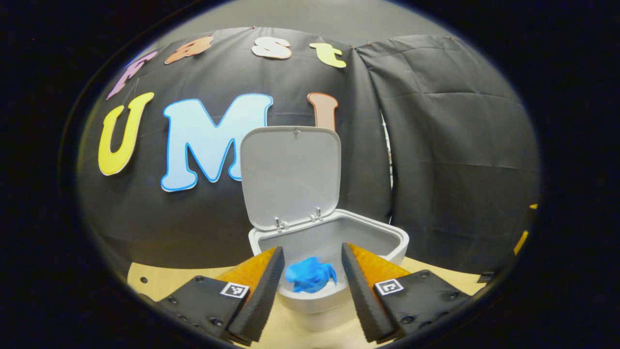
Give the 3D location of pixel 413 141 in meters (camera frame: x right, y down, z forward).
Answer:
(0.520, -0.217, 0.615)

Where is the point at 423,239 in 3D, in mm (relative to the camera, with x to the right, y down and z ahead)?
(594, 346, 581)

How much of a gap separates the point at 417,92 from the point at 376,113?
11.48 inches

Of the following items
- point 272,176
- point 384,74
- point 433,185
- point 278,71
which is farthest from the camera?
point 384,74

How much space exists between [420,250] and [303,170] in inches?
31.88

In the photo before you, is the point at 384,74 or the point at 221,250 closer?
the point at 221,250

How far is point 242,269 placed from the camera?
0.293ft

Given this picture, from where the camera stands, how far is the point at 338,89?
63.3 centimetres

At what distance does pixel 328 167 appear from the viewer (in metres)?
0.348

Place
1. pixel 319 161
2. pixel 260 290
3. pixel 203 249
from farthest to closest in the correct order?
pixel 203 249, pixel 319 161, pixel 260 290

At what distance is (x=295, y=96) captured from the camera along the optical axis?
52.7cm

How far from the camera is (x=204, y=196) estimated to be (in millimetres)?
396

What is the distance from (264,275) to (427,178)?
772mm

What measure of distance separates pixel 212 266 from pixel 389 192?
937mm

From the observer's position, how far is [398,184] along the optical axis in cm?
71.7

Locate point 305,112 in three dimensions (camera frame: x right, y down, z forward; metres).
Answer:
(-0.012, -0.302, 0.560)

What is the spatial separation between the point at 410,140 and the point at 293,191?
676 mm

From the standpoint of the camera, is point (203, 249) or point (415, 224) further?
point (415, 224)

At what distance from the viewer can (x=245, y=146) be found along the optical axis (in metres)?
0.244

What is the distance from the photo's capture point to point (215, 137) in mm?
394

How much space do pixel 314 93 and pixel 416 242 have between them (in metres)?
0.957

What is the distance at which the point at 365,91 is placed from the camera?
72.0cm

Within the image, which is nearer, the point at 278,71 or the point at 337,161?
the point at 337,161
